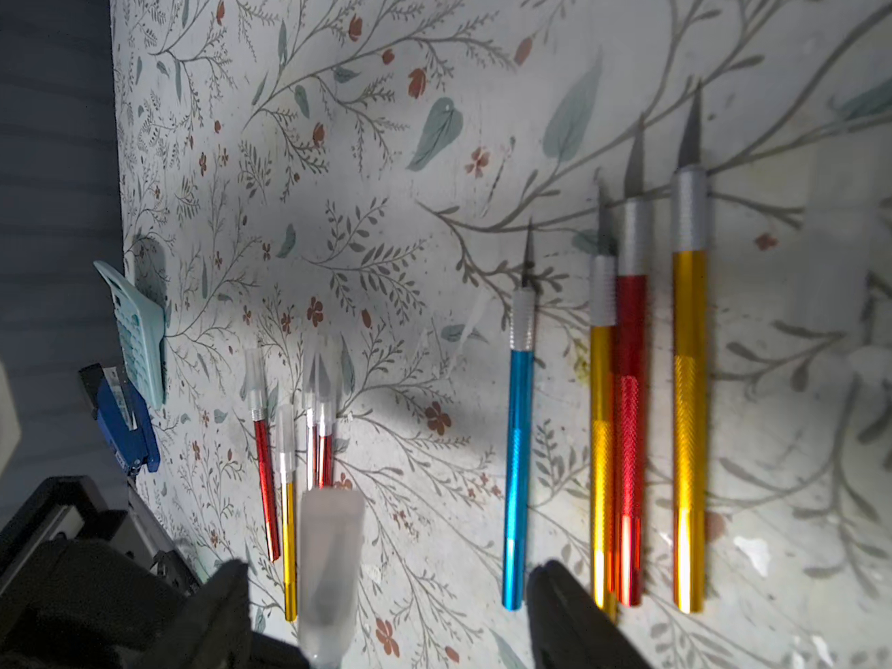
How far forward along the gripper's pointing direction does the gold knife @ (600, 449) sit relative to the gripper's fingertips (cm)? 4.9 cm
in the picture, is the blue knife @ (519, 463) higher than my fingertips Yes
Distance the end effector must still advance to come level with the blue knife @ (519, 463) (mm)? 65 mm
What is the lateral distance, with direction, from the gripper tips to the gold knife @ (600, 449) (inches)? Right 2.4 in
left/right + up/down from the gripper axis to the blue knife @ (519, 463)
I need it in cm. Right 4.3 cm, down 2.8 cm
